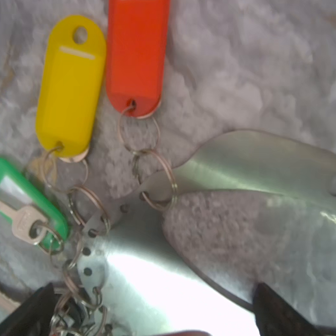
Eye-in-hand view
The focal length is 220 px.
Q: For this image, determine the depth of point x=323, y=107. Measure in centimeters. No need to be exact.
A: around 8 centimeters
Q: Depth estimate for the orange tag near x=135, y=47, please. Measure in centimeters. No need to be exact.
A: around 8 centimeters
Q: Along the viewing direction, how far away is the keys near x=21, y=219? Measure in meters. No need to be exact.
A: around 0.09 meters
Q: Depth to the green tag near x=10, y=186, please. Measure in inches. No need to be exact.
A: around 4 inches
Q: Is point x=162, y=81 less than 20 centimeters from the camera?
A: yes
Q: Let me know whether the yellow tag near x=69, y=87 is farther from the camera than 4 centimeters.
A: yes
